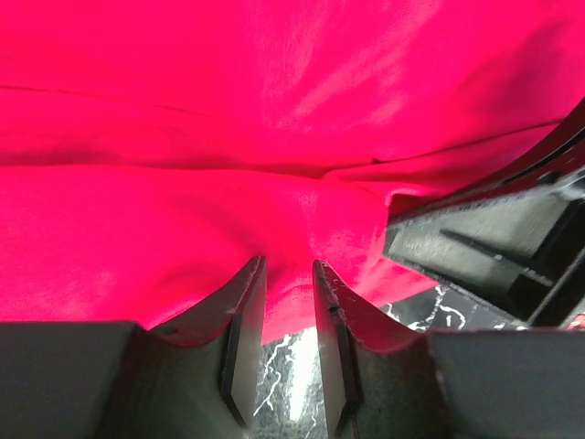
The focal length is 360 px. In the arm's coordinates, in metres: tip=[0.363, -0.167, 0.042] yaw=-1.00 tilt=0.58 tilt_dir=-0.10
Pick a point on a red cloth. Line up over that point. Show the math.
Red cloth: pixel (186, 137)
Where the gripper would land: (279, 256)
Offset right in the picture ≈ -0.034 m
Offset up in the picture ≈ 0.053 m
Picture right, in the arm's axes = (cos(yaw), sin(yaw)) = (cos(-1.00), sin(-1.00)) = (0.540, -0.841)
Picture up, in the arm's axes = (-sin(yaw), cos(yaw)) = (0.841, 0.540)
Move = offset right * picture right + offset up * picture up = -0.034 * (0.540, -0.841) + 0.053 * (0.841, 0.540) = (0.026, 0.057) m
Goal = tip + move = (0.363, -0.167) + (0.026, 0.057) = (0.389, -0.110) m
Distance to move = sqrt(0.026^2 + 0.057^2) = 0.063 m
Lined up before the move (within 0.02 m)? 0.063 >= 0.02, so no
